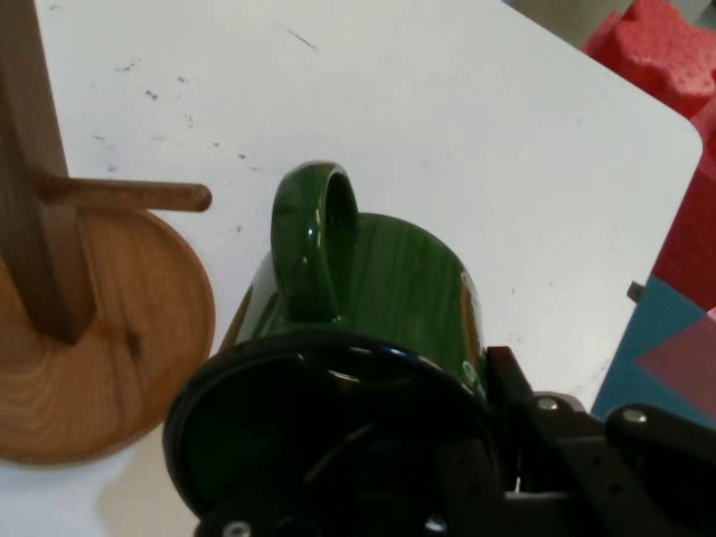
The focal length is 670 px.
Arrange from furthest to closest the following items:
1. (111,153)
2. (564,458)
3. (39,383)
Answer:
1. (111,153)
2. (39,383)
3. (564,458)

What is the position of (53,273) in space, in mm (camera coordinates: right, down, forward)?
(-122, 2, 273)

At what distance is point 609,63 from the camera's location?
69.7cm

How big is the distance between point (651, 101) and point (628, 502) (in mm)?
553

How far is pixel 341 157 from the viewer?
463mm

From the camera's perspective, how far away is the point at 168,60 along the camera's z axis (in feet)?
1.536

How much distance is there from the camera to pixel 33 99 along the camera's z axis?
0.194 meters

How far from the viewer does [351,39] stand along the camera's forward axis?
0.522 m

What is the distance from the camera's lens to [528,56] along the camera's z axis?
0.565 m

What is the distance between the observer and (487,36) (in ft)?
1.852

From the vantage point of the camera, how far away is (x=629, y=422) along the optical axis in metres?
0.134

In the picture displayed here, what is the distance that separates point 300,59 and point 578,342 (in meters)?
0.280

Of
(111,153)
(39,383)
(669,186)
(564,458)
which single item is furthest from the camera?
(669,186)

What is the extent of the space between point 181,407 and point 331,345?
36mm

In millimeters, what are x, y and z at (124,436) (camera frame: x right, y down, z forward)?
(-112, 81, 327)

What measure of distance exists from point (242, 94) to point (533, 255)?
22.8 centimetres

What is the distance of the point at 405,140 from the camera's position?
0.485 meters

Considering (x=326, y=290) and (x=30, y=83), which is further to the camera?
(x=30, y=83)

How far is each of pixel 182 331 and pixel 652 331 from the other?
2.154ft

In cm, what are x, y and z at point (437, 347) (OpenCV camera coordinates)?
(1.7, 1.7, 14.7)

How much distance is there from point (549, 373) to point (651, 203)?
182 millimetres

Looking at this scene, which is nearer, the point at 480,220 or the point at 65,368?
the point at 65,368

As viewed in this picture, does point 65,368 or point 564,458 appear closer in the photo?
point 564,458
